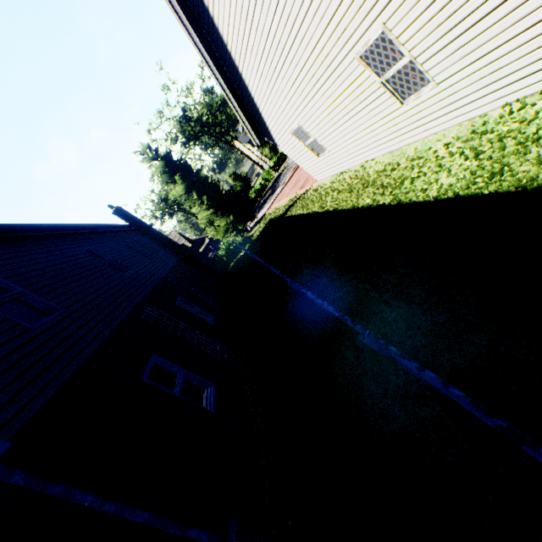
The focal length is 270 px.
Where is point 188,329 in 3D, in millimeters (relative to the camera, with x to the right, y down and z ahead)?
(-2573, 1808, 8445)

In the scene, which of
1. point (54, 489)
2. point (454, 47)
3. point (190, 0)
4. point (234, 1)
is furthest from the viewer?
point (190, 0)

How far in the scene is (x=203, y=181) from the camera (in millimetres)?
30266

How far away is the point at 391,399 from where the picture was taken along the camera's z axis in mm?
3521

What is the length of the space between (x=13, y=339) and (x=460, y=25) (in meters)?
8.34

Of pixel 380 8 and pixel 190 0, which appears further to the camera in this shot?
pixel 190 0

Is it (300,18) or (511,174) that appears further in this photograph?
(300,18)

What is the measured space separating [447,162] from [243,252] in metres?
16.5

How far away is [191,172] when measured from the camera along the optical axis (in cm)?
2892

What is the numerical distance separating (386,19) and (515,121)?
2803 millimetres

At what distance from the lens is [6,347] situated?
12.7 ft

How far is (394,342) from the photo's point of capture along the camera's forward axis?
3.97 metres

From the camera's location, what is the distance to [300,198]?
1438cm

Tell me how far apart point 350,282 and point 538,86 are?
432 centimetres

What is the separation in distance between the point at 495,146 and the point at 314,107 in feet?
17.7

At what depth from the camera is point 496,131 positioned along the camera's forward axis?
459cm

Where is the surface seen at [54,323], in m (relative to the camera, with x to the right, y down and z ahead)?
(-3.95, 0.95, 4.94)

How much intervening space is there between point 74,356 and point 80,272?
374 cm

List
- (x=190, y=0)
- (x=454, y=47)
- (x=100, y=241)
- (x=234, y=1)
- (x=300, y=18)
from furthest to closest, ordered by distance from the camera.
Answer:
(x=100, y=241)
(x=190, y=0)
(x=234, y=1)
(x=300, y=18)
(x=454, y=47)

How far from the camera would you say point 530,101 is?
4402mm

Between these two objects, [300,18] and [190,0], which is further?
[190,0]

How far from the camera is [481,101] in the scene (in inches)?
198

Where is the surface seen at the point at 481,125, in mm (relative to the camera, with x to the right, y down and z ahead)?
(3962, -2734, 5102)
